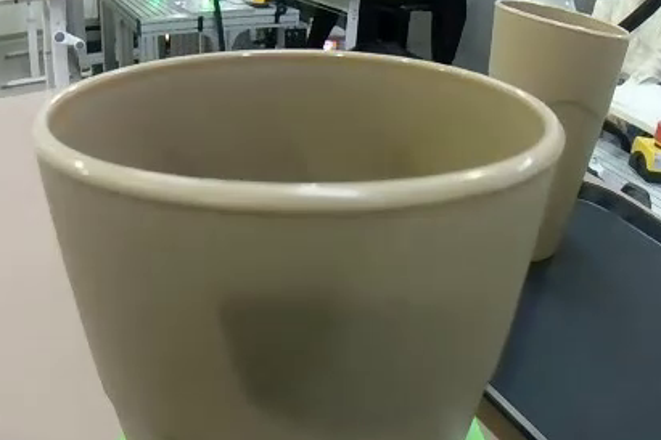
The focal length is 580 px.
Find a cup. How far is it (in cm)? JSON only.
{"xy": [298, 230], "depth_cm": 5.2}
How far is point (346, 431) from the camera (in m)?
0.066
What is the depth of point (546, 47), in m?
0.289
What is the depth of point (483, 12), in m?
3.532
